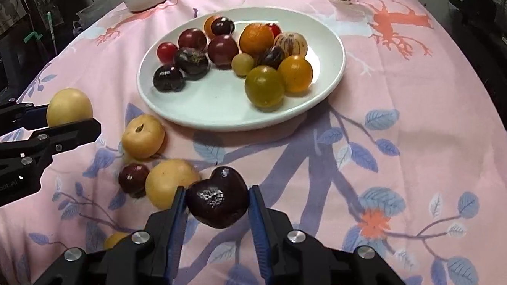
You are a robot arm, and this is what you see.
Is the dark plum near [217, 202] too wide for the jaws at an opening of 0.062 m? Return a boolean. -> false
With the camera as the reference point, is the plate near [223, 113] closer or farther than the dark plum near [217, 202]? -> farther
Does the plate near [223, 113] need to move down or up in the image so that it reaches the dark plum near [217, 202]? -> down
